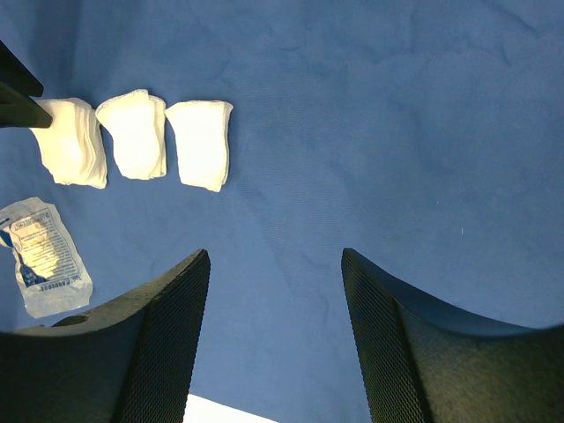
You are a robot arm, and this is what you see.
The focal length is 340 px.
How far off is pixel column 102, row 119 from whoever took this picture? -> approx. 28.5 centimetres
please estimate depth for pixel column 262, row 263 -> approx. 29.0 centimetres
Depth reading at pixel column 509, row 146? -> approx. 20.9 centimetres
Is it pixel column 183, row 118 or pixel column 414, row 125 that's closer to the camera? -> pixel column 414, row 125
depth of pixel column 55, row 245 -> approx. 36.8 centimetres
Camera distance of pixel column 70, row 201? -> approx. 34.8 centimetres
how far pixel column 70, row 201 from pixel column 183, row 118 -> approx. 17.5 centimetres
